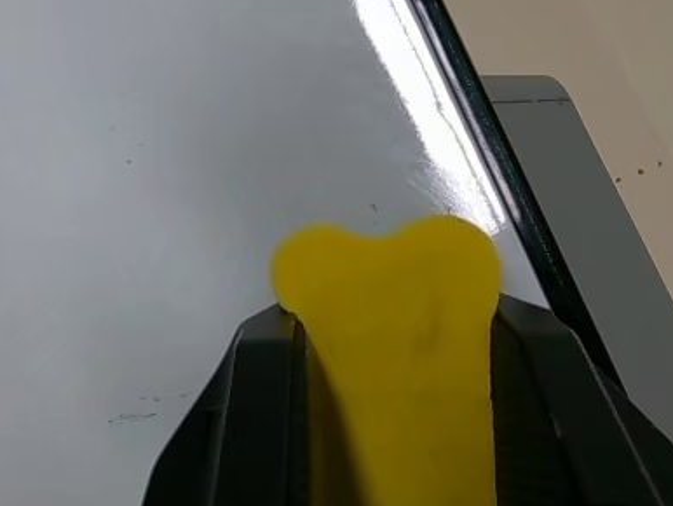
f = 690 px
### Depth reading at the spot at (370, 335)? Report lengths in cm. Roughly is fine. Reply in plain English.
From the look of it, the spot at (370, 335) is 9 centimetres from the camera.

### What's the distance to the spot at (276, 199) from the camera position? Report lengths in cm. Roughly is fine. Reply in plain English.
Looking through the camera, the spot at (276, 199) is about 12 centimetres away.

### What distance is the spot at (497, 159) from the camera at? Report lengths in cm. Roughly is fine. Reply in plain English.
The distance between the lens and the spot at (497, 159) is 12 centimetres.

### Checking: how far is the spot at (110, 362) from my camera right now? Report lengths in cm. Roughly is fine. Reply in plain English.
The distance from the camera to the spot at (110, 362) is 12 centimetres.

